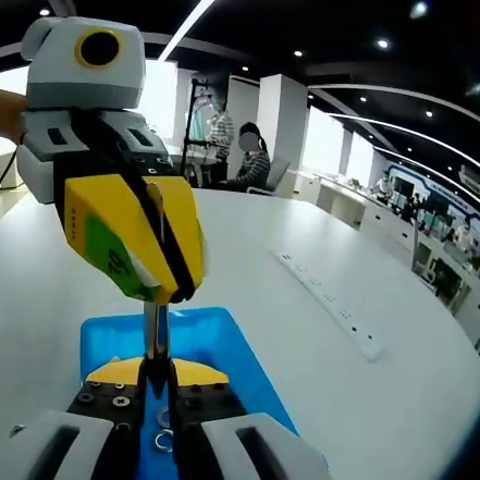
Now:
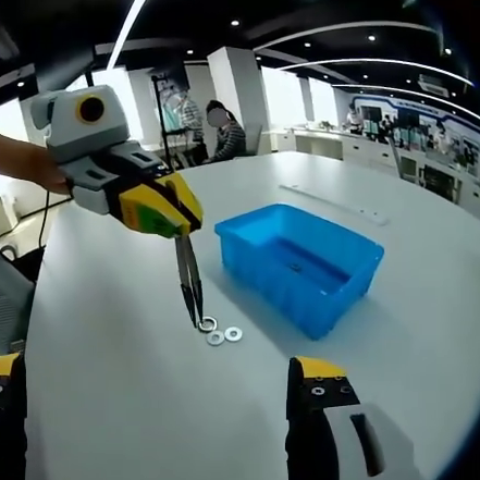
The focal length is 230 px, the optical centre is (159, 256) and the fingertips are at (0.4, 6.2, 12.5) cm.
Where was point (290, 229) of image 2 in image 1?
[223, 348]
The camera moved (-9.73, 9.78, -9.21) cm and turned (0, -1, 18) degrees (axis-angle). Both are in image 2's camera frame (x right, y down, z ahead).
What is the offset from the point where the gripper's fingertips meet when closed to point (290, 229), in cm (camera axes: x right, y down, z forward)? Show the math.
In image 1: (223, 348)
Lens distortion: too large to triangulate
Depth by eye ≈ 27.8 cm
Right of the camera ≈ 17.9 cm
Down from the camera ≈ -3.7 cm
From the fingertips = (right, down, depth) - fingertips = (17.9, -3.7, 27.8) - (0.4, 6.2, 12.5) = (17.5, -9.9, 15.3) cm
Would the fingertips close on that exact spot? no
